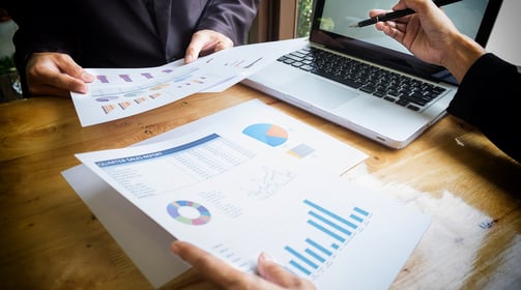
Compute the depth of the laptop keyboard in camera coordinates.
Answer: 645 mm
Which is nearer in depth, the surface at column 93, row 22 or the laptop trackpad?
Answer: The laptop trackpad
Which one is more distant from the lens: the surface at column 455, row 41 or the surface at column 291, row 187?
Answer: The surface at column 455, row 41
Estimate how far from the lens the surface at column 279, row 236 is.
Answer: 397 mm
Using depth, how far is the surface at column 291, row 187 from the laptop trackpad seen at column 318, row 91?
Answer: 216 mm
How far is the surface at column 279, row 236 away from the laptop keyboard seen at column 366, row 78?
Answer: 338 mm
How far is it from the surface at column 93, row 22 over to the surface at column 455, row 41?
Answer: 570 mm
